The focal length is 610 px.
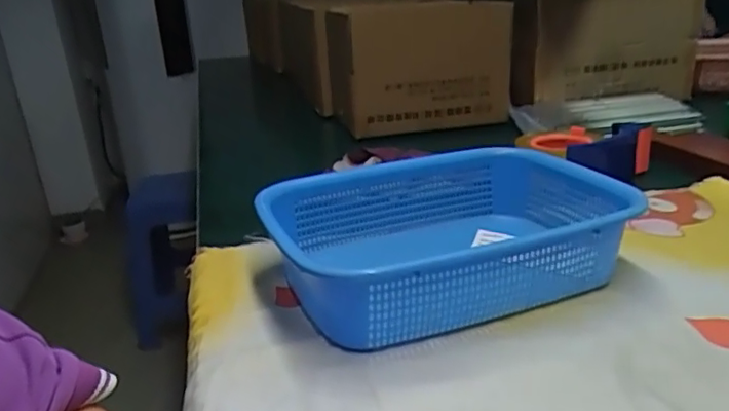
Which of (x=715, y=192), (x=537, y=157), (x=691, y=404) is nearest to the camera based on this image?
(x=691, y=404)

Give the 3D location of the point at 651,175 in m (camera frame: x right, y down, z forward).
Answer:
(0.350, -0.037, 0.739)

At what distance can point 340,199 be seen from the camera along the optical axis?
579 millimetres

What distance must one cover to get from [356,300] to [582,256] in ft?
0.588

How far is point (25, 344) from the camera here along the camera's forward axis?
282mm

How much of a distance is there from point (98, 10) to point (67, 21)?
254 mm

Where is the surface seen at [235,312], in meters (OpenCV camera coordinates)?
(-0.101, 0.084, 0.476)

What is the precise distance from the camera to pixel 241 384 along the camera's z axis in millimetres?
388

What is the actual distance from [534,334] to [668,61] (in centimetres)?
83.6

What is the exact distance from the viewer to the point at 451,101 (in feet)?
3.377

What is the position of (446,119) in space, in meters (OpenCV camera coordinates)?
(0.135, -0.142, 1.003)

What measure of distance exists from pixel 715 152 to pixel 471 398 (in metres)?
0.600

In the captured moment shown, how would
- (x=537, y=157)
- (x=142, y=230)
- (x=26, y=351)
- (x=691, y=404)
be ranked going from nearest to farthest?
(x=26, y=351) < (x=691, y=404) < (x=537, y=157) < (x=142, y=230)

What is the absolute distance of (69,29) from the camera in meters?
2.377

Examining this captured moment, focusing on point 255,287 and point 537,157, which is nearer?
point 255,287

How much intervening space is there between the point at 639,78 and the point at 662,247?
0.589 metres

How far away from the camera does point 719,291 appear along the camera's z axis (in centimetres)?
47.8

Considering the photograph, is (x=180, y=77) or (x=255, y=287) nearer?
(x=255, y=287)

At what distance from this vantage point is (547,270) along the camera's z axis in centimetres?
45.0

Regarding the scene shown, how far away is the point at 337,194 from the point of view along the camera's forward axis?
0.575 meters

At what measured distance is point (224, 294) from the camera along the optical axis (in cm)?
50.9

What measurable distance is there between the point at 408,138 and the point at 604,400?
695 millimetres

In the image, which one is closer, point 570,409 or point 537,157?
point 570,409
